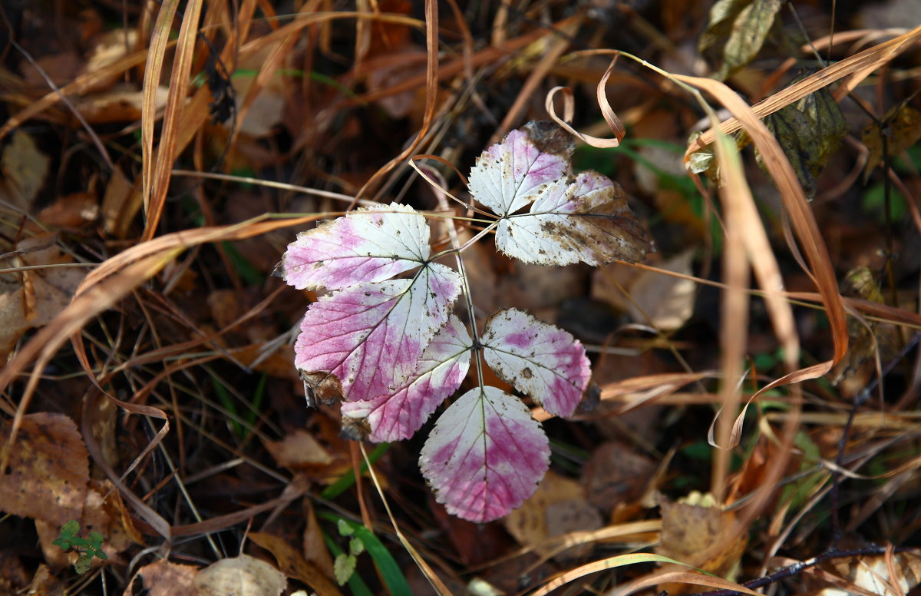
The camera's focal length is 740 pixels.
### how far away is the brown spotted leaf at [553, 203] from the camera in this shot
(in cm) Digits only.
26.8

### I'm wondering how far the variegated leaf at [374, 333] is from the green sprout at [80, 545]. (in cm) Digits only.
15.2

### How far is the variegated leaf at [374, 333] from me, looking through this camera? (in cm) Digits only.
25.7

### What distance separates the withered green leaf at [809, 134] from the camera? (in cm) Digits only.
28.7

